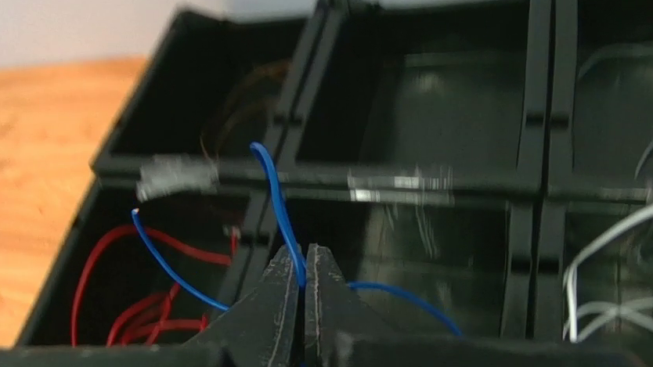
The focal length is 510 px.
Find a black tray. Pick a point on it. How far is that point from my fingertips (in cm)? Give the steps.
Where the fingertips would meet: pixel (299, 260), depth: about 14.9 cm
Black tray: pixel (424, 97), depth: about 34.4 cm
Ahead = object depth - fingertip depth = 34.4 - 14.9 = 19.5 cm
Right of the fingertips: about 8.4 cm
Down from the fingertips: about -8.9 cm
Straight-line distance = sqrt(ahead^2 + right^2 + down^2) = sqrt(19.5^2 + 8.4^2 + (-8.9)^2) = 23.0 cm
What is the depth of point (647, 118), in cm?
28.0
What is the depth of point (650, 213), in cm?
18.3
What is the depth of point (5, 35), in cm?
50.8
